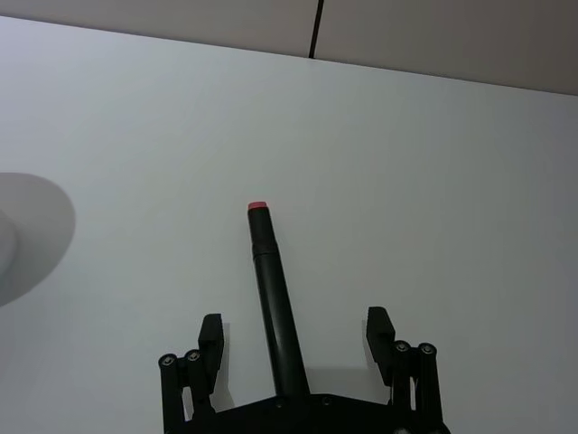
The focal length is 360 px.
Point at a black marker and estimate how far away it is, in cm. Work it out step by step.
Location: (273, 290)
Opposite edges: (261, 303), (288, 297)
Size in pixels = sqrt((288 - 261)**2 + (303 - 297)**2) = 28 px
Actual size ~ 1.5 cm
Distance = focal length * actual size / size in pixels = 360 * 1.5 / 28 = 19.3 cm
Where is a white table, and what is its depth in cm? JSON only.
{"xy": [434, 164], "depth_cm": 28.9}
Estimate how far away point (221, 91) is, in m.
0.305
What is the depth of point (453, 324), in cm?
21.6
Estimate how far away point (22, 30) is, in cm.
31.2
